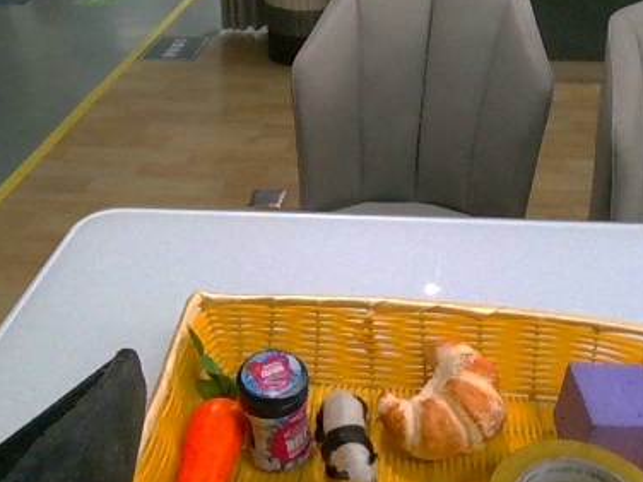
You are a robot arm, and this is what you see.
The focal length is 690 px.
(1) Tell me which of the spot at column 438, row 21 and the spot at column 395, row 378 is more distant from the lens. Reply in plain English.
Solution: Of the spot at column 438, row 21 and the spot at column 395, row 378, the more distant from the viewpoint is the spot at column 438, row 21.
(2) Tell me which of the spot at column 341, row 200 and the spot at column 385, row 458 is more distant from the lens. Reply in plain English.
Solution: Of the spot at column 341, row 200 and the spot at column 385, row 458, the more distant from the viewpoint is the spot at column 341, row 200.
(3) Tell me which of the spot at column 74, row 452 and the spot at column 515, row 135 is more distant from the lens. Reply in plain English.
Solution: Of the spot at column 74, row 452 and the spot at column 515, row 135, the more distant from the viewpoint is the spot at column 515, row 135.
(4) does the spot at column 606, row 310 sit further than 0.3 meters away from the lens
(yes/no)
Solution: Yes.
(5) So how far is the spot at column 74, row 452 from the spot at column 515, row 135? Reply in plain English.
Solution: The Euclidean distance from the spot at column 74, row 452 to the spot at column 515, row 135 measures 1.046 meters.
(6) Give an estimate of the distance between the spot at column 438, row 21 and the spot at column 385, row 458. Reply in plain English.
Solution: The estimated distance from the spot at column 385, row 458 to the spot at column 438, row 21 is 0.772 meters.
